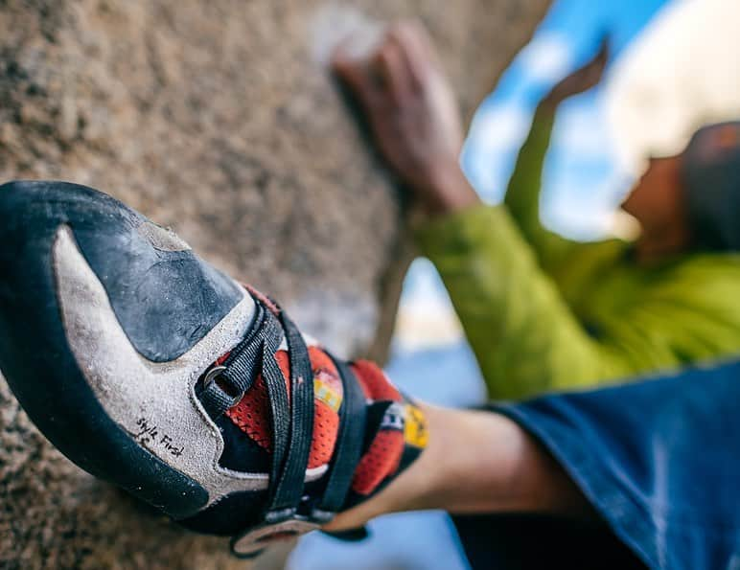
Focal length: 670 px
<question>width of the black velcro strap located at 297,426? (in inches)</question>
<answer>0.6 in.</answer>
